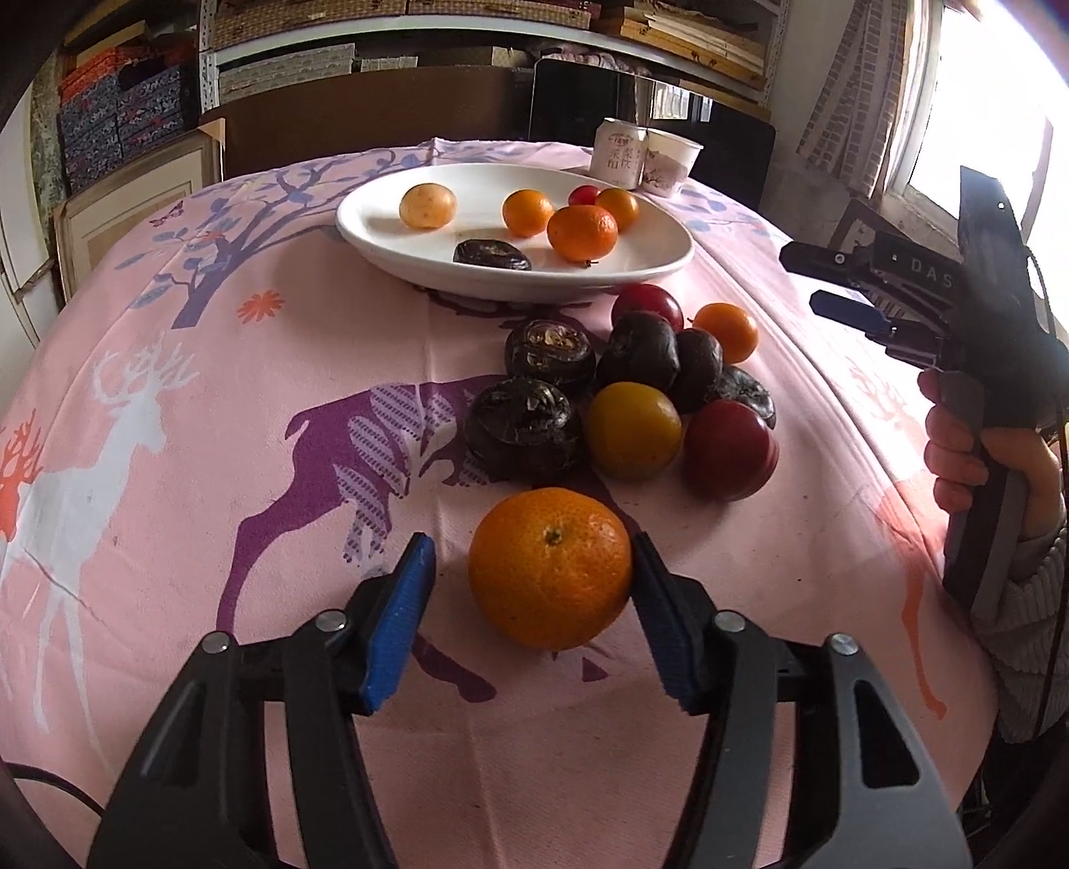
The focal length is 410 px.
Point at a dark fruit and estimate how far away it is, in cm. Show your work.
Location: (551, 351)
Edge pixels: (506, 339), (595, 368)
Span in the image = √((595 - 506)² + (368 - 339)²) = 94 px
Physical span ≈ 4.2 cm
Distance = focal length · physical span / span in the image = 410 · 4.2 / 94 = 18.3 cm
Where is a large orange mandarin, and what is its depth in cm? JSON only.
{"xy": [551, 553], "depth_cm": 9.5}
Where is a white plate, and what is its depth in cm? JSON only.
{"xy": [655, 249], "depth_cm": 27.8}
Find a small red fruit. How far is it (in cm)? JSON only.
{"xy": [636, 297], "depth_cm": 19.6}
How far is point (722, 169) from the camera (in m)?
1.107
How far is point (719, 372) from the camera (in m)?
0.163
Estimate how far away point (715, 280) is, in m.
0.293
